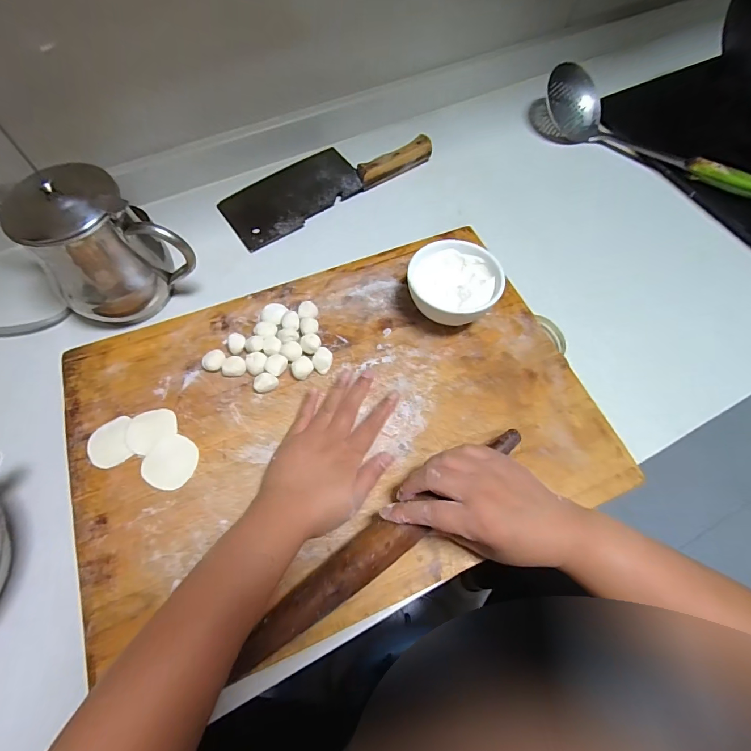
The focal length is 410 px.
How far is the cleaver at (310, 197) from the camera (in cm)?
58.7
